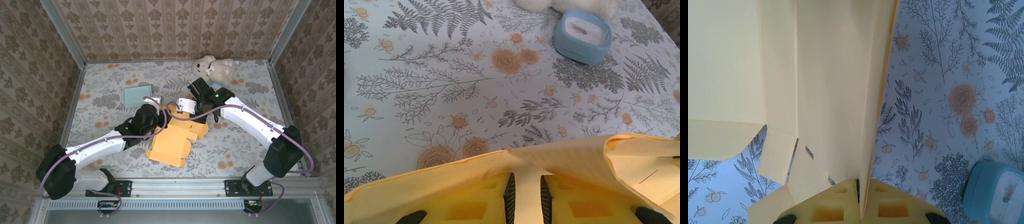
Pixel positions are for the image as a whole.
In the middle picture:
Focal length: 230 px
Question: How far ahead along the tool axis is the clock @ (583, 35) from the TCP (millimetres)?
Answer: 330mm.

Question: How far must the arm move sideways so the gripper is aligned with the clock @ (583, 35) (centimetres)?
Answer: Right by 9.3cm.

